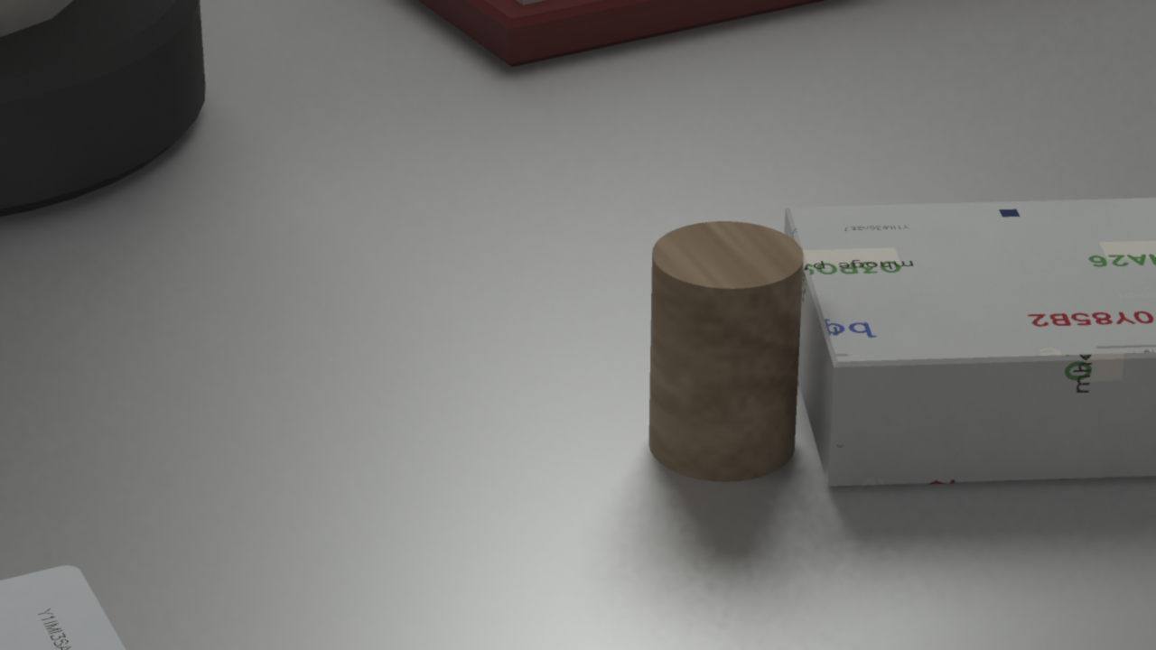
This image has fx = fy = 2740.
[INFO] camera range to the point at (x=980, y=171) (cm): 68.4
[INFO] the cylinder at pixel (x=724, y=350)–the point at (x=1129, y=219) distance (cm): 11.0
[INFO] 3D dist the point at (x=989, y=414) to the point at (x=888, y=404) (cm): 2.1
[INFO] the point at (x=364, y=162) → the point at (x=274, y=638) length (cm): 21.0
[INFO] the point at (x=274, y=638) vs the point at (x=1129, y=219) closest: point at (x=274, y=638)
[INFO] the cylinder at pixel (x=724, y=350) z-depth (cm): 53.7
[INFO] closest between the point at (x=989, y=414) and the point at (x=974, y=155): point at (x=989, y=414)
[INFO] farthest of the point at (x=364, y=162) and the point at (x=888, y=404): point at (x=364, y=162)
